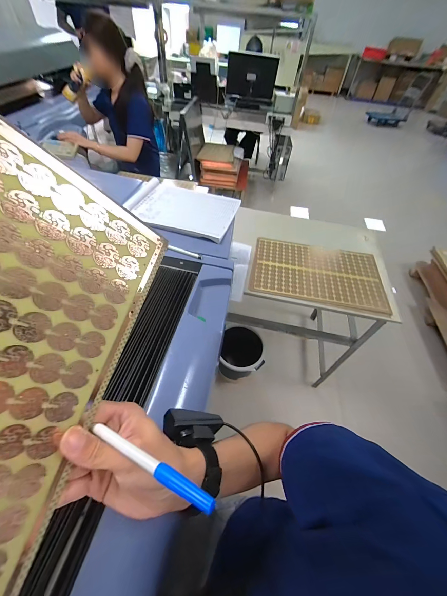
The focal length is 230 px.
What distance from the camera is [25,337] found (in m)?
0.172

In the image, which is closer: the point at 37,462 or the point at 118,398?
the point at 37,462

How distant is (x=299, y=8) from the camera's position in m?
1.586

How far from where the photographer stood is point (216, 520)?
17.29 inches

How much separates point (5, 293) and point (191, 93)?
2555 mm

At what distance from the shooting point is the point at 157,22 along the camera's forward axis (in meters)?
1.748

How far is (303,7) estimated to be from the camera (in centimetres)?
157.5

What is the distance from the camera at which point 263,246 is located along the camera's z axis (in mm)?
955

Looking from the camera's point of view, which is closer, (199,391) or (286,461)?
(286,461)

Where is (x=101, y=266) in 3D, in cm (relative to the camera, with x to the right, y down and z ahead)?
(-11.0, -2.8, 21.1)

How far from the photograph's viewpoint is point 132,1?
180.0 cm

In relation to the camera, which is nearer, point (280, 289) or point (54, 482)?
point (54, 482)

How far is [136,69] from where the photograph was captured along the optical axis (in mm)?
1237

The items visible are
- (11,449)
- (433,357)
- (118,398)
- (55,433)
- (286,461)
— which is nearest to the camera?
(11,449)

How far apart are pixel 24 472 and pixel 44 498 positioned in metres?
0.027

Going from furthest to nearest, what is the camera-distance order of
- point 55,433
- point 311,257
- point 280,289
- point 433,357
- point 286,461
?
point 433,357
point 311,257
point 280,289
point 286,461
point 55,433

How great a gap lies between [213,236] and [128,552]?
58.5 centimetres

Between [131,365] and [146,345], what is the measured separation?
42mm

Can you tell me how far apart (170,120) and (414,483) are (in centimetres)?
281.0

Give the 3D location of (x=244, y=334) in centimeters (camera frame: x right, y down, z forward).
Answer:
(10.8, 19.4, 124.0)

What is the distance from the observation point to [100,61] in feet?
3.975

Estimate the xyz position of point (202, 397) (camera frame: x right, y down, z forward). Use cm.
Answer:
(-3.8, 17.9, 42.4)

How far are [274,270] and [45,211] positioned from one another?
2.528 feet
